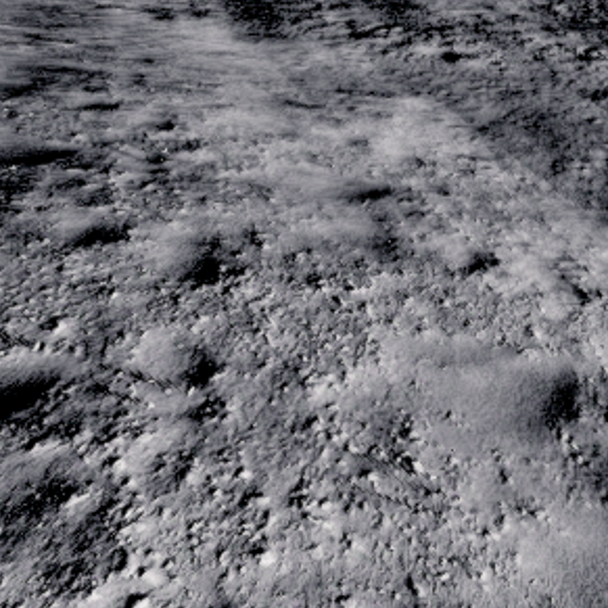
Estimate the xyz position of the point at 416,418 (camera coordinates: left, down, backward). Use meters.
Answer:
(-0.79, 0.75, -4.95)

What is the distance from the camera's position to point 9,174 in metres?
6.85

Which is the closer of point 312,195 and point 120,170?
point 120,170

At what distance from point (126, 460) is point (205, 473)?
454 mm

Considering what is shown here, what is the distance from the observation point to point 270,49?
1668 centimetres

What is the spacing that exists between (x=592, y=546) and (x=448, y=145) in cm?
896

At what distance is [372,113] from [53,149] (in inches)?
273

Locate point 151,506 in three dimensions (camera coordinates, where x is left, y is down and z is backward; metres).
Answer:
(0.81, 1.02, -3.87)

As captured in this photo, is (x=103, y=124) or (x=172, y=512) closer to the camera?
(x=172, y=512)

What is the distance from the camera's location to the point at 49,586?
11.2 ft

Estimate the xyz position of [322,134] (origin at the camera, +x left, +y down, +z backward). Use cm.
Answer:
(-31, -286, -1082)

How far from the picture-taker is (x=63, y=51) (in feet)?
38.6

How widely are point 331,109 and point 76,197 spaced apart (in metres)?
6.89

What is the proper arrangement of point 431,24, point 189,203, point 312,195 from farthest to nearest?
point 431,24
point 312,195
point 189,203

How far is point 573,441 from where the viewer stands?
5102 millimetres

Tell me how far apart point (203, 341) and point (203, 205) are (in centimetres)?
253

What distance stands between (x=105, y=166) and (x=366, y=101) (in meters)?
7.49

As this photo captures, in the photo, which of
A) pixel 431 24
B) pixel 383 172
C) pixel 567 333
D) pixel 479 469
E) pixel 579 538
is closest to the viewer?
pixel 579 538

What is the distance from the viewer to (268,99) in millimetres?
12081

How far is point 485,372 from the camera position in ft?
17.9

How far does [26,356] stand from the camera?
4608mm

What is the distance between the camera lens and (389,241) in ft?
24.0

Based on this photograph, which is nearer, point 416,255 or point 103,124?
point 416,255
